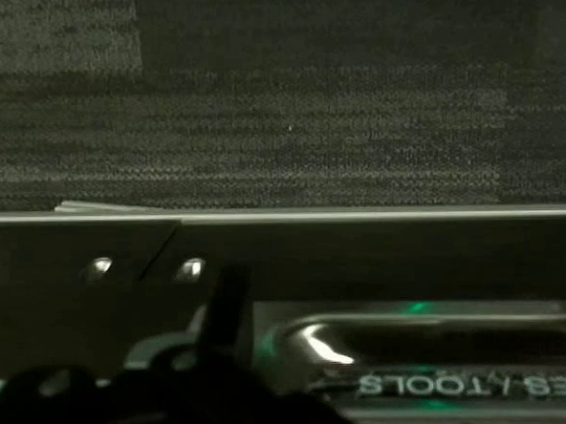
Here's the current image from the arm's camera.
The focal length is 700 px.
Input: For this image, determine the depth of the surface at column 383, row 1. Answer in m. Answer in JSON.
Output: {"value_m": 1.02}
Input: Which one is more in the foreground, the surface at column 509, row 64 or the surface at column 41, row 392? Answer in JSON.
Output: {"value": "surface at column 41, row 392"}
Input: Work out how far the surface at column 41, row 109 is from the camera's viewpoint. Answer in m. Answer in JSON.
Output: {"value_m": 1.14}
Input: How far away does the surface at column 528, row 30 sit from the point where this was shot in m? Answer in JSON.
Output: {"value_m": 1.01}
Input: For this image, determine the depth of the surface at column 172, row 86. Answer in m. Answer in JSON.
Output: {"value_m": 1.10}
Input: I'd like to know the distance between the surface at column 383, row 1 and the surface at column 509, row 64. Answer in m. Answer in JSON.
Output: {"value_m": 0.20}
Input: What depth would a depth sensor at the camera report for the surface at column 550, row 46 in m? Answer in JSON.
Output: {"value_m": 1.01}
